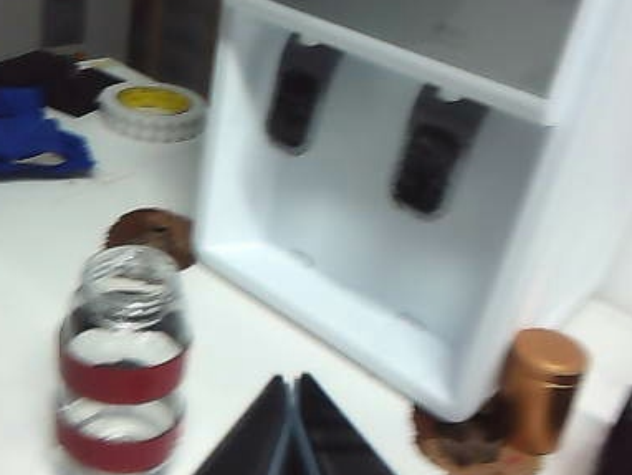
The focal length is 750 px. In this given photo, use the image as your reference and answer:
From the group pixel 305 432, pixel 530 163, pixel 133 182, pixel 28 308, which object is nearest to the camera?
pixel 305 432

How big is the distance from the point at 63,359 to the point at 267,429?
0.287 meters

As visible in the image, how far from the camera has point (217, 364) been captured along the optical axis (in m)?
0.485

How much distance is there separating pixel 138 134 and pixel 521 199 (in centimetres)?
45.2

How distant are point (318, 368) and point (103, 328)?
0.641 feet

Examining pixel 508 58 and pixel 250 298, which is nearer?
pixel 508 58

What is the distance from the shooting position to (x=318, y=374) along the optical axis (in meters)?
0.497

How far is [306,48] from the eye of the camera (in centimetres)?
46.5

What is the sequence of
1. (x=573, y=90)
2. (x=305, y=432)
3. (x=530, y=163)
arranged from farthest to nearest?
(x=530, y=163), (x=573, y=90), (x=305, y=432)

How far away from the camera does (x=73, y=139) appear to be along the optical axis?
26.17 inches

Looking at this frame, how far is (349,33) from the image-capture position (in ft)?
1.368

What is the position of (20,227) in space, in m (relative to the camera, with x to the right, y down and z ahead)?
(-0.230, -0.008, 0.577)

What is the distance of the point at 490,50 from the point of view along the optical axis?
381 mm

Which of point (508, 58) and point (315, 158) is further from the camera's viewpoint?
point (315, 158)

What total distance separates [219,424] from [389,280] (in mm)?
151

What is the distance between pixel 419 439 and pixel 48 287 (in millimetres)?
268

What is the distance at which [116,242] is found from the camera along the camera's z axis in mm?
585

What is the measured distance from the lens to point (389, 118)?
465 millimetres

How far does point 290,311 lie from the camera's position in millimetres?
526

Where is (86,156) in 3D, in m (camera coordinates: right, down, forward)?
(-0.204, -0.072, 0.657)

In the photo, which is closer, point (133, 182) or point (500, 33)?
point (500, 33)

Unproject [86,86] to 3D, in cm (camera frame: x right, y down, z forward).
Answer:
(-24.9, -16.3, 79.9)

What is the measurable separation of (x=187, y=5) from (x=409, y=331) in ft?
5.713
